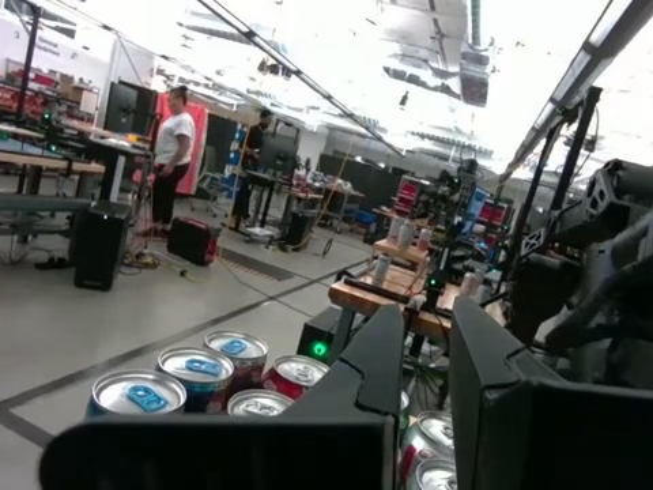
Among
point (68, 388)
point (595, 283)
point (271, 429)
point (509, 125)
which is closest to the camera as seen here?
point (271, 429)

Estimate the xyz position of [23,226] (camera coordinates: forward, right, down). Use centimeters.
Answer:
(349.3, -227.5, -13.8)

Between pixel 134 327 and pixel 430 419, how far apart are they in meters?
2.917

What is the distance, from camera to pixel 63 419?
191.0 centimetres

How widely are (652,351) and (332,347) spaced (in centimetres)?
179.0

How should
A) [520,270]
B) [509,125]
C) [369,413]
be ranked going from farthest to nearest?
1. [509,125]
2. [520,270]
3. [369,413]

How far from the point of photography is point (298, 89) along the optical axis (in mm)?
5597

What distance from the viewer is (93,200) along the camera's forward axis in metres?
3.635

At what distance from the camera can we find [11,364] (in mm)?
2203

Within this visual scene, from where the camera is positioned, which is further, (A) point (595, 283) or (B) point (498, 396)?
(A) point (595, 283)

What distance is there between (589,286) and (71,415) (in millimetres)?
2185

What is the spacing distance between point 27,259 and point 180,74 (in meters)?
3.048

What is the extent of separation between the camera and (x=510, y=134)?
513.9 cm

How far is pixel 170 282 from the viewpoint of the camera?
3.872 metres

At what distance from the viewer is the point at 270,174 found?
228.36 inches

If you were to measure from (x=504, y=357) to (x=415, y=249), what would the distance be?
2.252 metres

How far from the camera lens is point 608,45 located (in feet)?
7.321

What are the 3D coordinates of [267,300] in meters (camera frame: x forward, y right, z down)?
(4.062, -0.529, 0.501)

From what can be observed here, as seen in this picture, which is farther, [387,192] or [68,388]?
[387,192]

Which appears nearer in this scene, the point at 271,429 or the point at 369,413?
the point at 271,429

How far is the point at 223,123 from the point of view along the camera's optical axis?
5844 mm

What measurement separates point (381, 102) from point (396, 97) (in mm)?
194

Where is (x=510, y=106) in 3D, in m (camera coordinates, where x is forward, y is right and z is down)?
(5.006, 2.162, -1.620)
